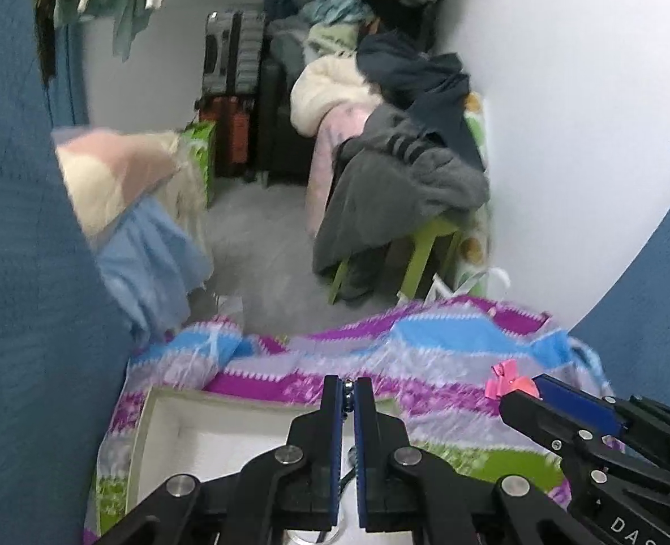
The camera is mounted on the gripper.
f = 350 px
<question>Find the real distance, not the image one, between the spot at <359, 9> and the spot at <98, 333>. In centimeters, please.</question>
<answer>149.1 cm.</answer>
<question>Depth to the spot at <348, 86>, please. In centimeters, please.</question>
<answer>107.8 cm.</answer>
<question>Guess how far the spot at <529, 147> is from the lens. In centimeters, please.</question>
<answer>78.4 cm.</answer>
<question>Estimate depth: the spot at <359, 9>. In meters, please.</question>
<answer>1.164 m.</answer>
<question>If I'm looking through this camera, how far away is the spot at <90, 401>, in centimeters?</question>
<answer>28.9 cm.</answer>
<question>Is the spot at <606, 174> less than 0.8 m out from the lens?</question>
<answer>Yes.</answer>
